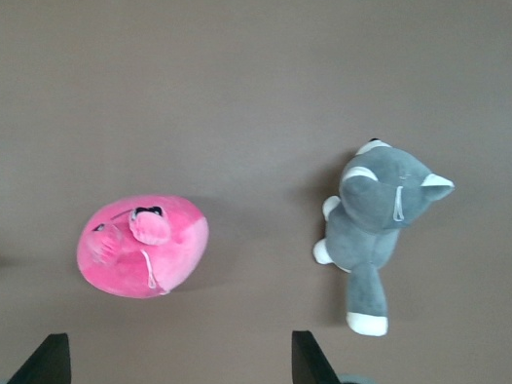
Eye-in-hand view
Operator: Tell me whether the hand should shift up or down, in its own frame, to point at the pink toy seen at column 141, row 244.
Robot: down
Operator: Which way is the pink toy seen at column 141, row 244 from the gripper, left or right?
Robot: left
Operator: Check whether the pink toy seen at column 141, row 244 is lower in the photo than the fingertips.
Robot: no
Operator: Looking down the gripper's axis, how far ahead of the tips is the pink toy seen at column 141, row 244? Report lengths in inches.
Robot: 12.0
